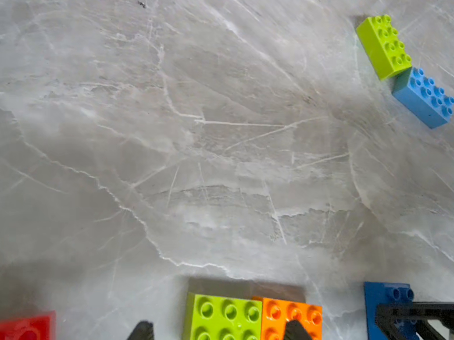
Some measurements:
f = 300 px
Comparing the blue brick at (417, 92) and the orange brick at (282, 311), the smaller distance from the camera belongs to the orange brick.
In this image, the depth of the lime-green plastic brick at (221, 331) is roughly 18.6 cm.
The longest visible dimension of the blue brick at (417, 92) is 7.0 cm.
